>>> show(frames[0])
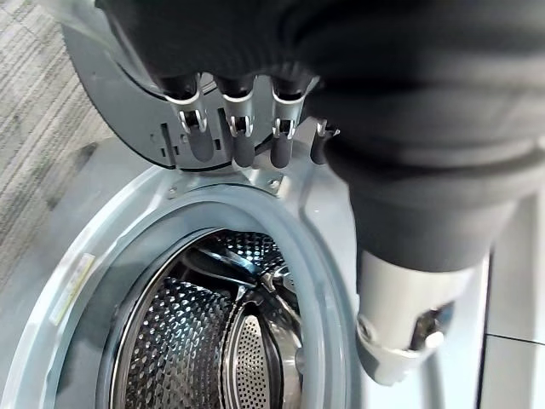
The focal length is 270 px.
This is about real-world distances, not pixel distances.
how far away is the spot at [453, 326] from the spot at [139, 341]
approximately 16.3 inches
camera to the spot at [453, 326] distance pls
approximately 5.7 inches
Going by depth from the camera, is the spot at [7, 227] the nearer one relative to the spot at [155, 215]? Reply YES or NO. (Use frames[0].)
NO
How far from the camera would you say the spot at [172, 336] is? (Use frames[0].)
approximately 21.3 inches
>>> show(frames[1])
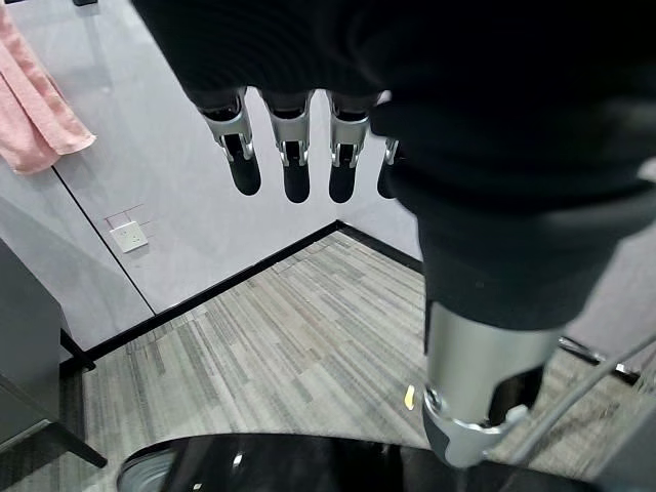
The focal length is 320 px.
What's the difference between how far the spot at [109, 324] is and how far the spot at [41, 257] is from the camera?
approximately 6.7 inches
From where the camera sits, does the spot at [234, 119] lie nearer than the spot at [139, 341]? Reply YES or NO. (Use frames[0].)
YES
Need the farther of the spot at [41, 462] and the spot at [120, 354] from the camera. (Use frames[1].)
the spot at [120, 354]
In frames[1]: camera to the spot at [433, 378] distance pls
approximately 3.3 inches
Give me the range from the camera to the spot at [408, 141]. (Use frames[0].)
approximately 2.0 inches
